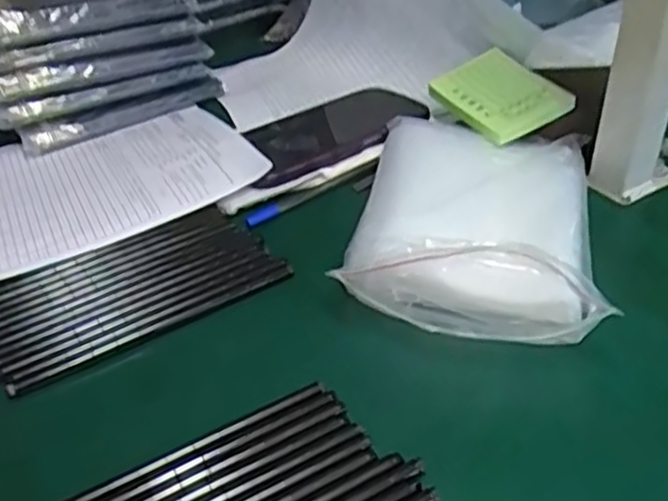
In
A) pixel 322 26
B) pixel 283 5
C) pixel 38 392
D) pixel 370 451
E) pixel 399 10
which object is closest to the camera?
pixel 370 451

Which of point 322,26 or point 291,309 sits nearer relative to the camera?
point 291,309

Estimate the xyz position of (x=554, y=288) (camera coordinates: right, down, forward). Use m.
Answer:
(0.121, 0.021, 0.399)

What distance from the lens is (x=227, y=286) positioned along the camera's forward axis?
1.459 ft

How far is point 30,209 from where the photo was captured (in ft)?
2.21

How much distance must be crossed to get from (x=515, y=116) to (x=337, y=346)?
237 millimetres

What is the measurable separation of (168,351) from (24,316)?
0.09 meters

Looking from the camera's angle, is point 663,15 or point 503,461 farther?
point 663,15

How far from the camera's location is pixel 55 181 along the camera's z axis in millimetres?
646

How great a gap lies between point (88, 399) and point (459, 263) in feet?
0.72

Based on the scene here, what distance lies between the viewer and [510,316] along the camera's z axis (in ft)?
1.34

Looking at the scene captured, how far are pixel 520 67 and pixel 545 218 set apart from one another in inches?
6.22

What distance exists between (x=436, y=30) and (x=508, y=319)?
0.33 m

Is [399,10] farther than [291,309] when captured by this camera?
Yes

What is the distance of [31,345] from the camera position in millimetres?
403

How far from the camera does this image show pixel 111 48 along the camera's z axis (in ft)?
2.01

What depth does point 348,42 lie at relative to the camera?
27.91 inches

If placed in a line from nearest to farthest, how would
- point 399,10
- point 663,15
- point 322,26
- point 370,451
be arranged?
1. point 370,451
2. point 663,15
3. point 399,10
4. point 322,26

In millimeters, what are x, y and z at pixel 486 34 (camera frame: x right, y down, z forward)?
(127, -180, 603)

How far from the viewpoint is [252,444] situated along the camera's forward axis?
0.34m

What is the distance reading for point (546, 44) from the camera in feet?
1.97

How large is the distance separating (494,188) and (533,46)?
0.18 metres

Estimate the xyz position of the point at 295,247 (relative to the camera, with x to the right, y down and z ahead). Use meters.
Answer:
(-0.026, -0.002, 0.472)
